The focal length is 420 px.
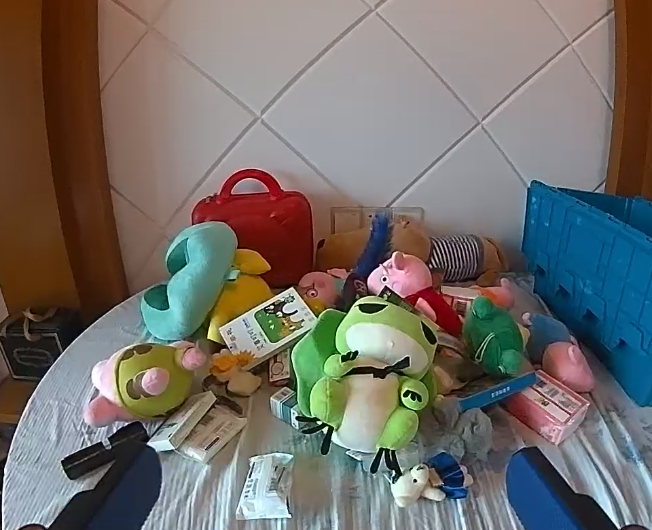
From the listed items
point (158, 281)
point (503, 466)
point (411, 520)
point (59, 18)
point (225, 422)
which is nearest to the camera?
point (411, 520)

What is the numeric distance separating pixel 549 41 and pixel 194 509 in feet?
4.526

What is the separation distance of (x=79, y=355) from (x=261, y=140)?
69.5 cm

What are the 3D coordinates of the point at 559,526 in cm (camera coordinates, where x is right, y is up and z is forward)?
(5.6, -5.9, 7.2)

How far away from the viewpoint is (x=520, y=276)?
1124 mm

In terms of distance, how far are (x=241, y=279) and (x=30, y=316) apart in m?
0.671

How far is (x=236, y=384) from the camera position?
0.662 meters

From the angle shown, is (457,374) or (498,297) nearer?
(457,374)

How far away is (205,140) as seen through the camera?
1055 mm

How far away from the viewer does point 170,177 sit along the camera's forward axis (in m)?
1.082

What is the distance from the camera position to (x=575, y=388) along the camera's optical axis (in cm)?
63.3

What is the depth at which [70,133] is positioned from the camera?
0.910m

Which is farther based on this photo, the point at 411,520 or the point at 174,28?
the point at 174,28

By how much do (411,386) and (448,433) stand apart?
0.324 ft

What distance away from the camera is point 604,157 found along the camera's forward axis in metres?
1.096

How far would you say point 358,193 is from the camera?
3.711 feet

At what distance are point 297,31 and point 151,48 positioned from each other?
387 mm

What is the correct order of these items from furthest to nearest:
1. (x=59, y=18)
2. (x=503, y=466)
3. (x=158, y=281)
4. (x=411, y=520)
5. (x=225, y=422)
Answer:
1. (x=158, y=281)
2. (x=59, y=18)
3. (x=225, y=422)
4. (x=503, y=466)
5. (x=411, y=520)

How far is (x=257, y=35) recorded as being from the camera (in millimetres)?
960

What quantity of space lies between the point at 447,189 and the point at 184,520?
1024mm

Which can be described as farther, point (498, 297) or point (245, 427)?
point (498, 297)

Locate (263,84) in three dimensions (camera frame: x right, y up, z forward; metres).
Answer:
(-0.159, 0.474, 1.011)

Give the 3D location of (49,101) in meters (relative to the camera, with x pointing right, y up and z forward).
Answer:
(-0.712, 0.457, 0.858)
